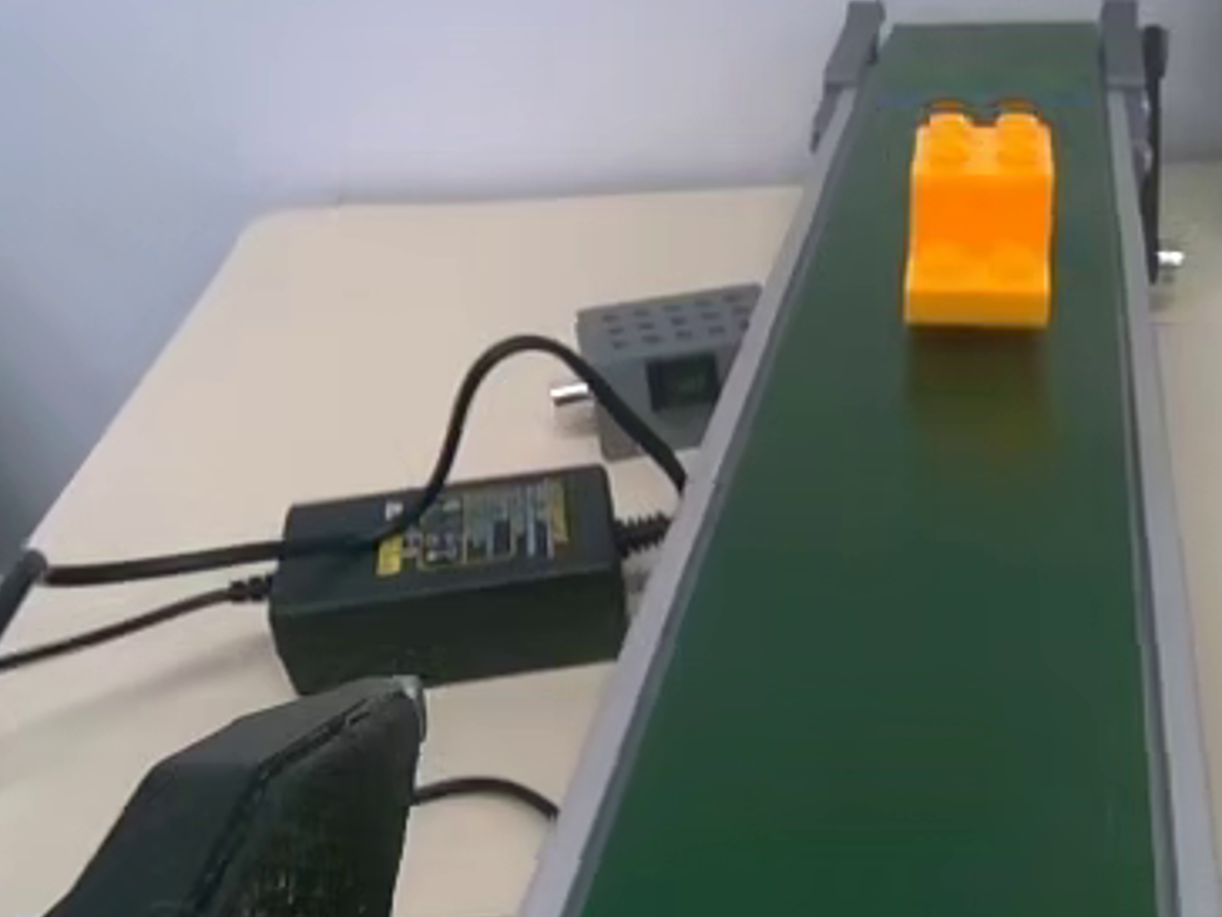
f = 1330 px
If you edit the photo so the block at (981,179) and the black power adapter trade places, would the black power adapter then be on the left or right of the block at (981,179)?
=> right
Does the right side of the frame lie nearer to the block at (981,179) than the left side does?
=> yes
